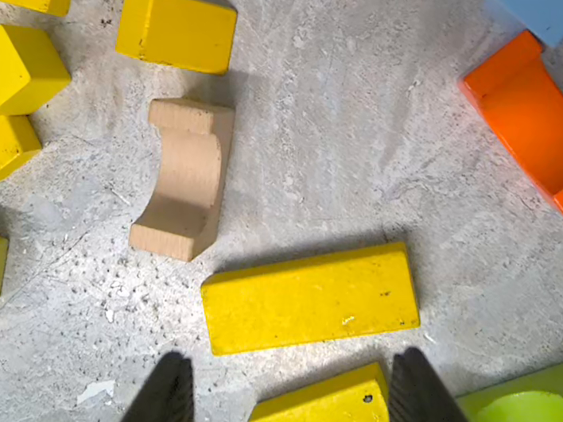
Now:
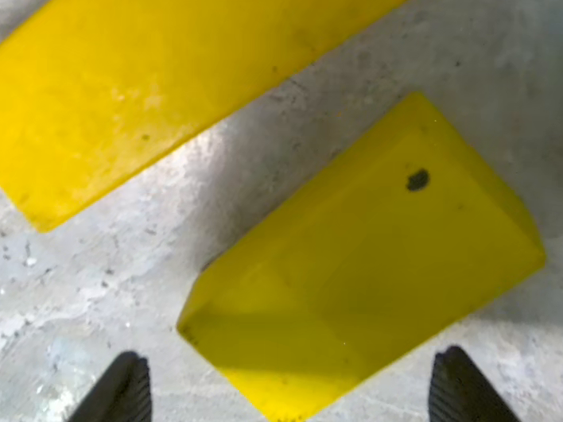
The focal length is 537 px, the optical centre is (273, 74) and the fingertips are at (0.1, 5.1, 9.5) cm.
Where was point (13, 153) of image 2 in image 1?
[221, 319]
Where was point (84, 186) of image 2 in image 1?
[242, 343]
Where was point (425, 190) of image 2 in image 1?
[370, 404]
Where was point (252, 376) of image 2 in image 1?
out of view
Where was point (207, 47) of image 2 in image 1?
[313, 316]
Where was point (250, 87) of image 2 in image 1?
[323, 336]
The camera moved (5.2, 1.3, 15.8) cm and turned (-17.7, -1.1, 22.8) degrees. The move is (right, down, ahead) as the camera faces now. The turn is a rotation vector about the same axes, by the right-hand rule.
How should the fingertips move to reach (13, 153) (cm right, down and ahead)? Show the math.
In image 1: (221, 319)
Lens distortion: small
Corrected for the turn = (221, 319) rotated by (17.7, 1.1, -22.8) degrees = (295, 141)
Disparity in x = 295 - 13 = 282 px
Pixels from centre = 295 - 273 = 22 px
Depth = (focal length * move right - pixels from centre * move ahead) / disparity = (537 * 5.2 - 22 * 15.8) / 282 = (2792.4 - 347.6) / 282 = 2444.8 / 282 = 8.7 cm
Right of the camera = (x - centre x) * depth / focal length = (13 - 273) * 8.7 / 537 = -4.2 cm
Down from the camera = (y - centre y) * depth / focal length = (153 - 74) * 8.7 / 537 = 1.3 cm
From the fingertips = (right, down, depth) - fingertips = (-4.2, 1.3, 8.7) - (0.1, 5.1, 9.5) = (-4.3, -3.8, -0.8) cm
Would the fingertips close on that exact spot? no
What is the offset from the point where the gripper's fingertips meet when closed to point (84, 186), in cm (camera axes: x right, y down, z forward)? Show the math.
In image 1: (242, 343)
Lens distortion: small
Corrected for the turn = (242, 343) rotated by (17.7, 1.1, -22.8) degrees = (320, 152)
Disparity in x = 320 - 84 = 236 px
Pixels from centre = 320 - 273 = 47 px
Depth = (focal length * move right - pixels from centre * move ahead) / disparity = (537 * 5.2 - 47 * 15.8) / 236 = (2792.4 - 742.6) / 236 = 2049.8 / 236 = 8.7 cm
Right of the camera = (x - centre x) * depth / focal length = (84 - 273) * 8.7 / 537 = -3.1 cm
Down from the camera = (y - centre y) * depth / focal length = (186 - 74) * 8.7 / 537 = 1.8 cm
From the fingertips = (right, down, depth) - fingertips = (-3.1, 1.8, 8.7) - (0.1, 5.1, 9.5) = (-3.2, -3.3, -0.8) cm
Would the fingertips close on that exact spot? no
